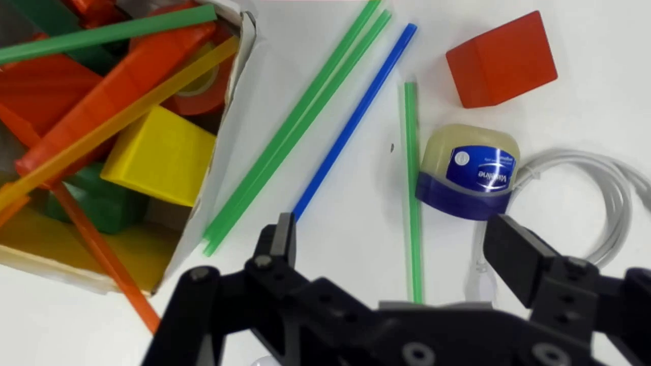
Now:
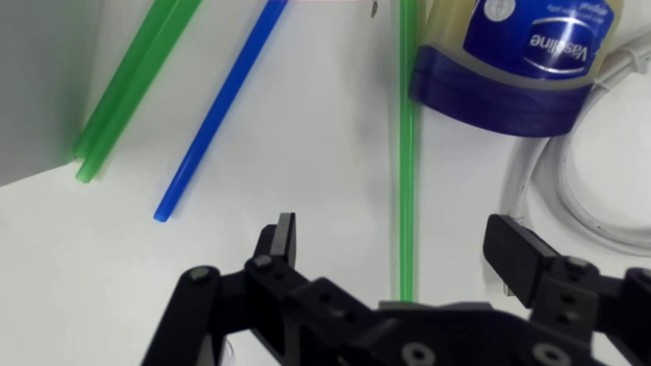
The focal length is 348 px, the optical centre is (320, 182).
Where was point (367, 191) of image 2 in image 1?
[391, 252]
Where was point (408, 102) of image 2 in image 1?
[414, 200]
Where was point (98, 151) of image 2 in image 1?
[219, 235]
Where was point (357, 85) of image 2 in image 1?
[383, 189]
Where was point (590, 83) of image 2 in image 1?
[510, 191]
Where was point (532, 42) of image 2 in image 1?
[479, 175]
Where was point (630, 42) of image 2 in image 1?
[529, 163]
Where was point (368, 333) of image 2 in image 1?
on the gripper
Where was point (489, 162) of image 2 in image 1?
[462, 230]
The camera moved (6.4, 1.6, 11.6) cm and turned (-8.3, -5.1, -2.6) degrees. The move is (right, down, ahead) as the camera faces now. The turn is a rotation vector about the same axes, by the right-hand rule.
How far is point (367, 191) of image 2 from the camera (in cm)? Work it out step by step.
In image 1: (391, 252)
Lens distortion: small
Corrected for the turn = (391, 252) rotated by (8.3, 5.1, 2.6) degrees = (420, 205)
Disparity in x = 420 - 367 = 53 px
Pixels from centre = 420 - 320 = 100 px
Depth = (focal length * move right - pixels from centre * move ahead) / disparity = (348 * 6.4 - 100 * 11.6) / 53 = (2227.2 - 1160) / 53 = 1067.2 / 53 = 20.1 cm
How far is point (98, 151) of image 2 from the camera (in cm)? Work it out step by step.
In image 1: (219, 235)
Lens distortion: small
Corrected for the turn = (219, 235) rotated by (8.3, 5.1, 2.6) degrees = (252, 180)
Disparity in x = 252 - 98 = 154 px
Pixels from centre = 252 - 320 = -68 px
Depth = (focal length * move right - pixels from centre * move ahead) / disparity = (348 * 6.4 - (-68) * 11.6) / 154 = (2227.2 - (-788.8)) / 154 = 3016 / 154 = 19.6 cm
